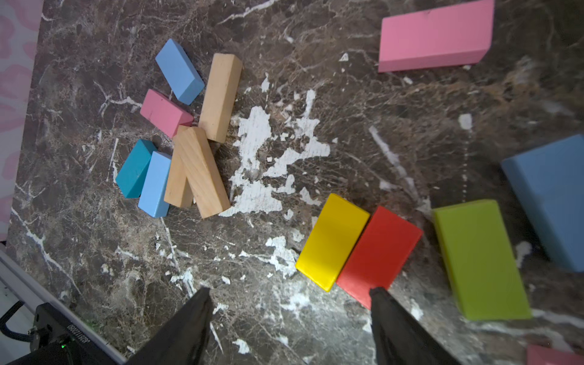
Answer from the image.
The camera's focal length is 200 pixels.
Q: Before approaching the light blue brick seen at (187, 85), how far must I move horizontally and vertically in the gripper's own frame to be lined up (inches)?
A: Left: 4.1 inches, up: 3.1 inches
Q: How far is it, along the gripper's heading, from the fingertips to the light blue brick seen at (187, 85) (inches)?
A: 6.3 inches
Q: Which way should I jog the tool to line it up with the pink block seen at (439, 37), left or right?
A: Right
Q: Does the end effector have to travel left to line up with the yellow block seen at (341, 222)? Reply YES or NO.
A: NO
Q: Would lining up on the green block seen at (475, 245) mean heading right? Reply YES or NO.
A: YES
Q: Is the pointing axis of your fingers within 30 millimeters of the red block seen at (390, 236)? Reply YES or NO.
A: NO
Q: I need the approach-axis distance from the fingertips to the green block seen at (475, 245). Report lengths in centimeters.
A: 2.9 centimeters
